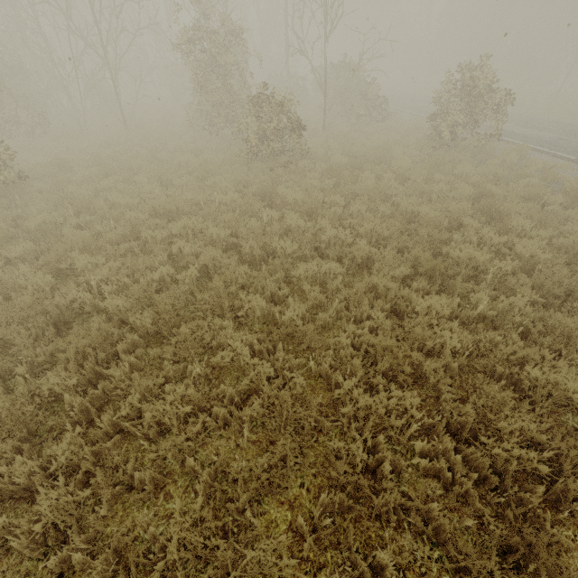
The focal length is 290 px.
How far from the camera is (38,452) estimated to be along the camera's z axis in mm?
3416

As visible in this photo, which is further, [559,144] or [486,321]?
[559,144]

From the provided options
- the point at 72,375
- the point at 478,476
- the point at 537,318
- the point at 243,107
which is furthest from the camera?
the point at 243,107

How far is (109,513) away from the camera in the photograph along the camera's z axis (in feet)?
9.51

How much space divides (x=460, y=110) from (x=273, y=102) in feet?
25.2

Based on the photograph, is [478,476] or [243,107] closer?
[478,476]

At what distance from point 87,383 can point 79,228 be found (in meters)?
5.46

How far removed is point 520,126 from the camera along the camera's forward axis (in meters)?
15.8

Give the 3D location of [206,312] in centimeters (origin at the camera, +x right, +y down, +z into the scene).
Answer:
(-145, 40, 506)

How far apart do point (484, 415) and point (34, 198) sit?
38.5 ft

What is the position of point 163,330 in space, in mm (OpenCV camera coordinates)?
(-1980, 665, 4574)

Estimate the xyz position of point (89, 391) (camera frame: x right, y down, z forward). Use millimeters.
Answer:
(-2503, 1289, 3633)

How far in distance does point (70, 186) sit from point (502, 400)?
11.3 m

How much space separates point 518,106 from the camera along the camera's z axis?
919 inches

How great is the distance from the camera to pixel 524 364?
4008 mm

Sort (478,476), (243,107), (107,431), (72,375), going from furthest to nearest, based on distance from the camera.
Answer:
1. (243,107)
2. (72,375)
3. (107,431)
4. (478,476)

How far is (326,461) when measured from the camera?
131 inches

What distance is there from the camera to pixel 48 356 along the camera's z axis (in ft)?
14.3

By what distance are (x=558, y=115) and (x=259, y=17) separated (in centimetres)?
2992

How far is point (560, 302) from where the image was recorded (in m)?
5.38

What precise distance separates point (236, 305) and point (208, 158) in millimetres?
8934

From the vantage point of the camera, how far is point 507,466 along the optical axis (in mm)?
3260
